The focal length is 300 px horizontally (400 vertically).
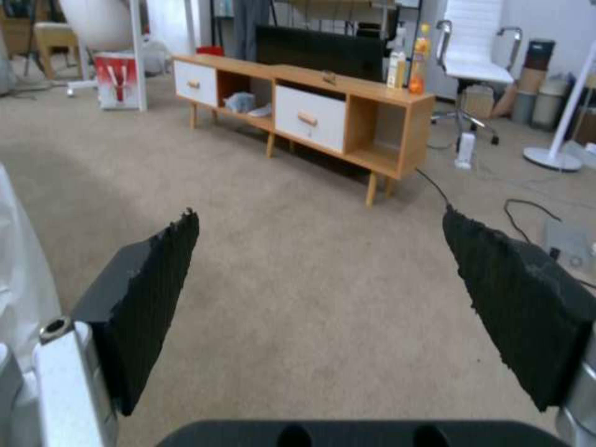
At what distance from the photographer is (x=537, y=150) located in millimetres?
2177

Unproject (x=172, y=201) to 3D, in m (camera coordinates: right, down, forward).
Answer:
(-0.565, -0.061, 1.353)

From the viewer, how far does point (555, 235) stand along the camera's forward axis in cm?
122.6

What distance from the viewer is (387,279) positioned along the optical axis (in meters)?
1.016

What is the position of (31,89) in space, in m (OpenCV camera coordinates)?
(-2.529, -0.921, 2.865)

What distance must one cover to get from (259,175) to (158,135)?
878mm

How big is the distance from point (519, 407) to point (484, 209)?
0.945m

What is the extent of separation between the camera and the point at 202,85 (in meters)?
1.995

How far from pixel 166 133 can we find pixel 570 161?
2734mm

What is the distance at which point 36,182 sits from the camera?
1.417 meters

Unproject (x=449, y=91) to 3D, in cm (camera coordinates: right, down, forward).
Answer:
(182.4, -116.1, 365.7)

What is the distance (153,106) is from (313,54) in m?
1.615

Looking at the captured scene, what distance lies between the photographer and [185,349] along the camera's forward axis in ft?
2.499

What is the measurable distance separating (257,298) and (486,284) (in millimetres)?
856

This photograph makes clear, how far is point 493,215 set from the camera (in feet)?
4.682

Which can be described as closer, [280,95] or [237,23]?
[280,95]

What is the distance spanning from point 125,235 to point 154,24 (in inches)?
149.16

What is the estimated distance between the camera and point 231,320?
84.7cm

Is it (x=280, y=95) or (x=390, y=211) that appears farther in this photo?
(x=280, y=95)

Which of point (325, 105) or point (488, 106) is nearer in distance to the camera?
point (325, 105)

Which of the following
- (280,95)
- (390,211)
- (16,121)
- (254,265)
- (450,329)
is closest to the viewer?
(450,329)

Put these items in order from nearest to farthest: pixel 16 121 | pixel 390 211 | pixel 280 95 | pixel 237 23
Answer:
pixel 390 211 < pixel 280 95 < pixel 16 121 < pixel 237 23

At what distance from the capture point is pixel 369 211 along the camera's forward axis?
138.2 cm
